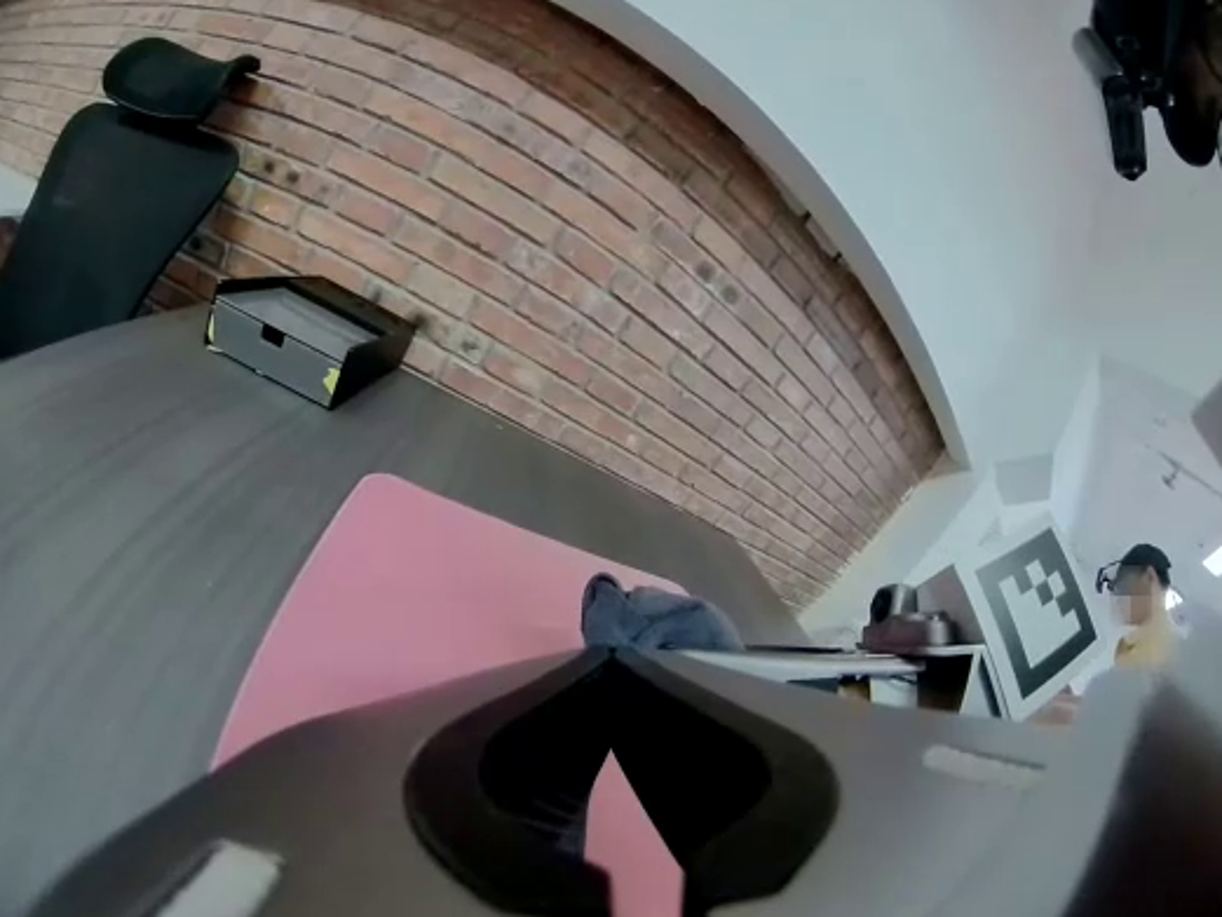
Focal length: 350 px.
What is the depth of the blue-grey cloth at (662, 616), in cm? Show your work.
Physical size ≈ 7.1 cm
Edge pixels: (581, 609), (731, 622)
Apparent size = √((731 - 581)² + (622 - 609)²) = 151 px
Depth = focal length × physical size / apparent size = 350 × 7.1 / 151 = 16.5 cm
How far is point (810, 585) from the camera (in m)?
1.16
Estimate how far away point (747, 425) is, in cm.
77.8
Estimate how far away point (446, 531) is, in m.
0.32
